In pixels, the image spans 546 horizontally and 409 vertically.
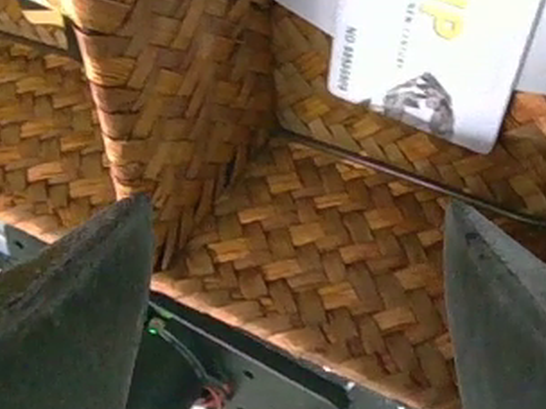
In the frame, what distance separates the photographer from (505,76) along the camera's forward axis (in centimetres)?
20.5

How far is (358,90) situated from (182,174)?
59 mm

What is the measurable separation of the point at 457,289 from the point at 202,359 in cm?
28.0

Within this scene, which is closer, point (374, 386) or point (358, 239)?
point (374, 386)

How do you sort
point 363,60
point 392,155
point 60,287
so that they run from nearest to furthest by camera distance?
point 60,287 → point 363,60 → point 392,155

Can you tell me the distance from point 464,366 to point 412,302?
91mm

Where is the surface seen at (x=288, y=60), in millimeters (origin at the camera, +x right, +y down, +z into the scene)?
(5, -47, 249)

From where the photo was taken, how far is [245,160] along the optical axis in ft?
0.852

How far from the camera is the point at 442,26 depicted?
20.5 cm

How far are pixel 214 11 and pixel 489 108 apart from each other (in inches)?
3.21

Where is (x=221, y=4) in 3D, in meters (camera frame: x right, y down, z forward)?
(-0.014, -0.056, 0.213)

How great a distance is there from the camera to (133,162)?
0.200 meters

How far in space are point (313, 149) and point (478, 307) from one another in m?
0.157

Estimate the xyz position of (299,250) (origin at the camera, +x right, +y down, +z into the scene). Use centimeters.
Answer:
(0.8, 1.3, 23.4)

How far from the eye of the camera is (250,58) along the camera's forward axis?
0.787ft

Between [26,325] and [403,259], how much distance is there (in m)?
0.154

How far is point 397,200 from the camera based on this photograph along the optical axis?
0.248 meters

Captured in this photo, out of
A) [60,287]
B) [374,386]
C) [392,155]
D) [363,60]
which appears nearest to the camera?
[60,287]

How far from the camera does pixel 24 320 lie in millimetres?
91

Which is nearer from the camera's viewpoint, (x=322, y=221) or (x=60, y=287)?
(x=60, y=287)

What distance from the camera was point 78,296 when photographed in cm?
10.7

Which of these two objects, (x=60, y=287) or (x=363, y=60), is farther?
(x=363, y=60)

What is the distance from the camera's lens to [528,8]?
18.9 cm
